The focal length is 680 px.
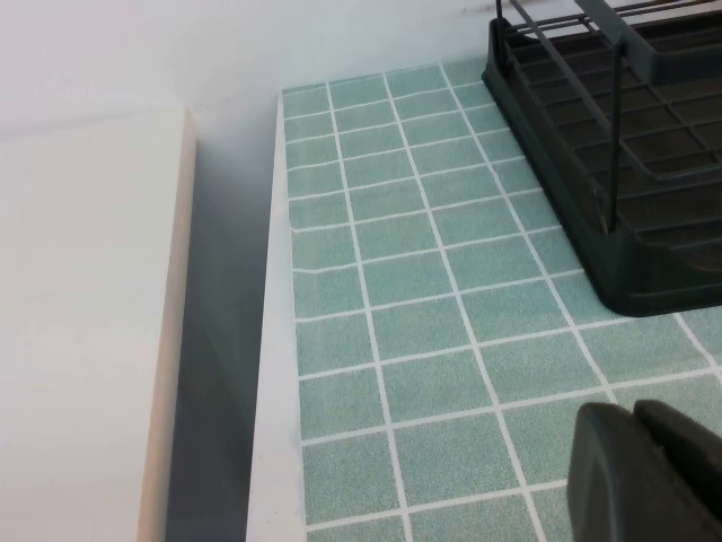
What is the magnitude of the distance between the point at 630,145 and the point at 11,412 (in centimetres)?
39.8

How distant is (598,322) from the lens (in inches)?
13.58

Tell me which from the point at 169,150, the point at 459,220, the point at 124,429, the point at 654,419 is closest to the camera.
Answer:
the point at 654,419

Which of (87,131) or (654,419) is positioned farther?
(87,131)

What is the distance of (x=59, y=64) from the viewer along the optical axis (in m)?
0.59

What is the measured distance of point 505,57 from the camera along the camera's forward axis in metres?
0.52

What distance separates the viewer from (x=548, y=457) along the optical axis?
0.953 ft

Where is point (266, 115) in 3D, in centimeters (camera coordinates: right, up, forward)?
(-8.8, 14.8, 62.9)

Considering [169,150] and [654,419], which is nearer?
[654,419]

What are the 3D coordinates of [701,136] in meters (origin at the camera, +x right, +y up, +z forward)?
(0.215, 0.090, 0.441)

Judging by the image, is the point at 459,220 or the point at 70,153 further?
the point at 70,153

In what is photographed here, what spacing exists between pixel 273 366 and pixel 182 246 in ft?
0.56

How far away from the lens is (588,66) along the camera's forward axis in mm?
538

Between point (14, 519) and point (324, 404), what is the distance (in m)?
0.15

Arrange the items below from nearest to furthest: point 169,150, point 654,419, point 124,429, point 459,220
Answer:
point 654,419, point 124,429, point 459,220, point 169,150

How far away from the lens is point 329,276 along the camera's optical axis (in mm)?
404

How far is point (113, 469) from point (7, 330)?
0.14m

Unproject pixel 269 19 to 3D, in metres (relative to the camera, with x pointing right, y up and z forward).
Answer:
(-0.079, 0.214, 0.575)

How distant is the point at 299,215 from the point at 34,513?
0.23 m

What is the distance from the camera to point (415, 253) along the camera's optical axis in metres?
0.41

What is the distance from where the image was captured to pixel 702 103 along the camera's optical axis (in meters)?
0.47

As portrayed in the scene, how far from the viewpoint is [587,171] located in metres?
0.37

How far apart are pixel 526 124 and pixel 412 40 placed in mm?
176
